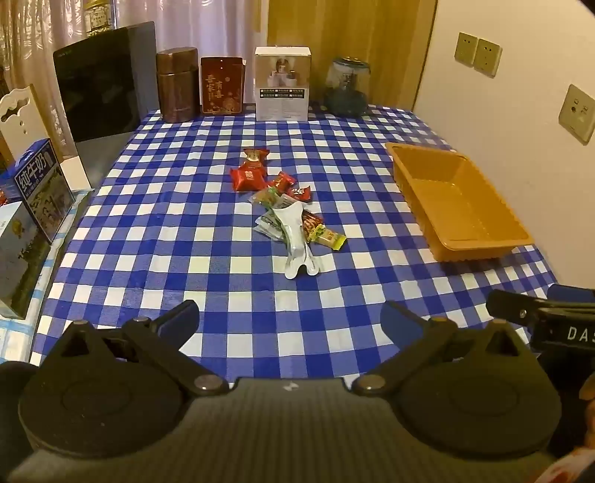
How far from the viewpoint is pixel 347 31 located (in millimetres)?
621

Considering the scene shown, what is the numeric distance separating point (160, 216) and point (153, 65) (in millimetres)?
809

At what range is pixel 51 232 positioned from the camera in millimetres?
647

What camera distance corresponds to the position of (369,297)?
329mm

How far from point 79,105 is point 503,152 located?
1.271 metres

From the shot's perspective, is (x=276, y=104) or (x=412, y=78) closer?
(x=276, y=104)

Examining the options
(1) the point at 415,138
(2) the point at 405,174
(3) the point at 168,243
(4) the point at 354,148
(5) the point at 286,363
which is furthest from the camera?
(1) the point at 415,138

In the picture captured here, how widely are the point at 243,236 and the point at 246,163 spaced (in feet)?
0.538

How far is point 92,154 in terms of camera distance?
827 millimetres

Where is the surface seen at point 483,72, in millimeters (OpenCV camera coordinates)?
(487, -407, 473)

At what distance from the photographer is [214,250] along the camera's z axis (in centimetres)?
36.8

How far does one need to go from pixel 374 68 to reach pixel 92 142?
100.4 cm

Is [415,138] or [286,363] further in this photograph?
[415,138]

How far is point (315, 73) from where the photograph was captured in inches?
27.97

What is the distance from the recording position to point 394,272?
14.08 inches

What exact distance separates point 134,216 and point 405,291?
42.0 centimetres

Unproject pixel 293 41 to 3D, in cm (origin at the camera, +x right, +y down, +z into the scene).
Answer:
(1.4, -53.4, 63.3)

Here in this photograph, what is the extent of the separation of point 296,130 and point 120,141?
0.655m

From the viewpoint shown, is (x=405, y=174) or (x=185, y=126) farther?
(x=185, y=126)

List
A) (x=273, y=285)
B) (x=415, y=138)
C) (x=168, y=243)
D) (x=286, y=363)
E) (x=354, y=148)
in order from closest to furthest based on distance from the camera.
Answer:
(x=286, y=363) < (x=273, y=285) < (x=168, y=243) < (x=354, y=148) < (x=415, y=138)

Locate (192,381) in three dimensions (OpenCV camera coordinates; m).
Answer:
(-0.025, 0.037, 0.061)

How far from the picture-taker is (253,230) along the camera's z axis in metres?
0.400

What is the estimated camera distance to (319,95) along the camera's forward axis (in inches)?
30.18
